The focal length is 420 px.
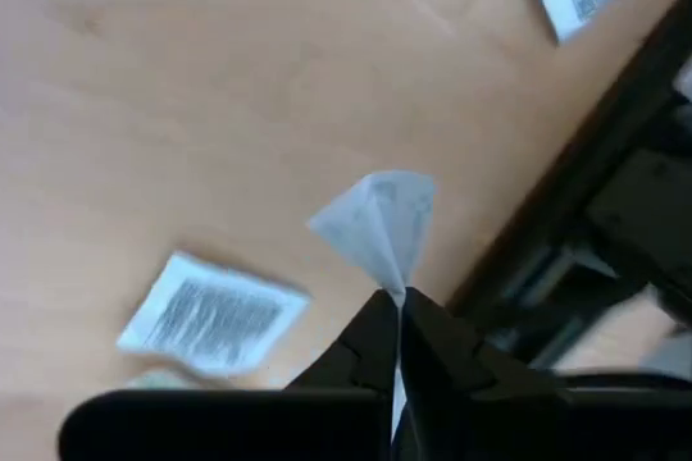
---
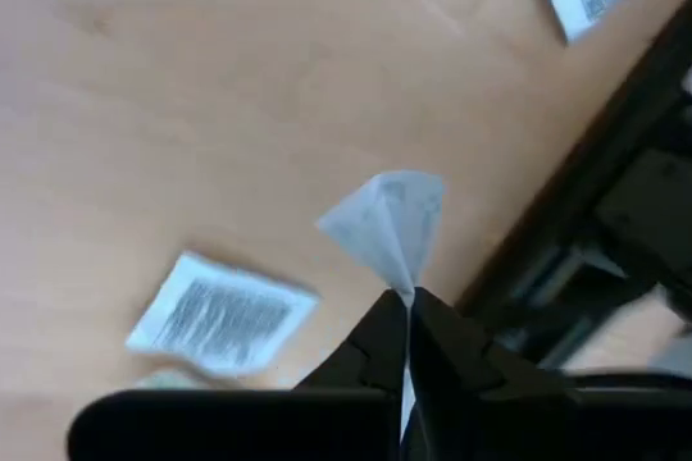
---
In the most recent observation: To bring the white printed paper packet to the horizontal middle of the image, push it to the right.
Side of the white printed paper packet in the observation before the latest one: left.
